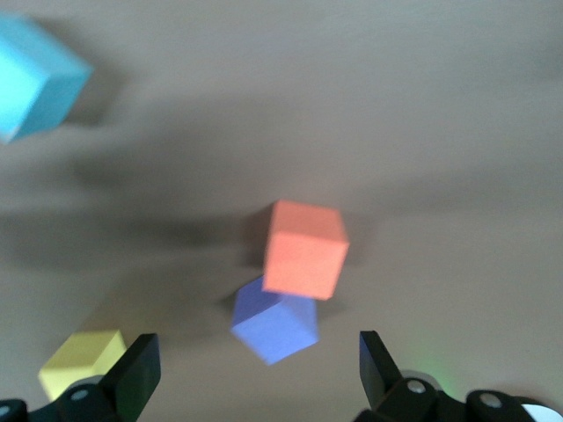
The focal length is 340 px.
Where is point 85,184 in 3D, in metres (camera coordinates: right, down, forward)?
(-0.187, -0.027, 0.319)

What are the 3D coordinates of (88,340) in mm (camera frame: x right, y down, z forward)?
(-228, 150, 394)

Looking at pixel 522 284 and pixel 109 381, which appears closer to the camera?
pixel 109 381

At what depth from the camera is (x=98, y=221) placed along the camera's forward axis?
336 mm

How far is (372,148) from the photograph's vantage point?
299 millimetres

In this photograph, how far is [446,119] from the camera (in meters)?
0.29

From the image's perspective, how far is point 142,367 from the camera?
5.15 inches

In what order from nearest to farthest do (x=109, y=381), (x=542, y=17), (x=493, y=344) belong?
(x=109, y=381) → (x=542, y=17) → (x=493, y=344)

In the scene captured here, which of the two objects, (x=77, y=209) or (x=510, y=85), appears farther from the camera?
(x=77, y=209)

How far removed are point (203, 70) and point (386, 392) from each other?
0.26 m

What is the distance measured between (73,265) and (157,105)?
20.3 cm

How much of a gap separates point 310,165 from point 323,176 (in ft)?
0.05

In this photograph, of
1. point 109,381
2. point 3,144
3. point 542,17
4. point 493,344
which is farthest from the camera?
point 493,344

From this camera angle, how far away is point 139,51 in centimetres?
26.7

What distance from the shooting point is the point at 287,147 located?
0.985 feet

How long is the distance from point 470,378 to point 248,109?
427mm

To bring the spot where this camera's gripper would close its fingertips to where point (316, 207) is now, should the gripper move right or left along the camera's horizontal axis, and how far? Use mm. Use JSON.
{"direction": "right", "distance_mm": 42}

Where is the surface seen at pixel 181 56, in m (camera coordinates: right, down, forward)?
(-0.081, -0.124, 0.269)

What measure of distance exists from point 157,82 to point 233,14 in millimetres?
82

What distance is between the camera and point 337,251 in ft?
0.89

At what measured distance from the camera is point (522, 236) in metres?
0.34

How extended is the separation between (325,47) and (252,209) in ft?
0.51

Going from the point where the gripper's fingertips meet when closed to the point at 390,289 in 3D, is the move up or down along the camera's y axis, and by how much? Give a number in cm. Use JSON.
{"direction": "down", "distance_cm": 2.4}

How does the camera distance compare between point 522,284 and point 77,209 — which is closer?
point 77,209

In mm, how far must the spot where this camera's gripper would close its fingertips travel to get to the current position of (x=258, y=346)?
180

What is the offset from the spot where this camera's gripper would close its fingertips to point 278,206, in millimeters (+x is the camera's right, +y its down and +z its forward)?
(6, -66, 153)

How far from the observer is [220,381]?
44.2 centimetres
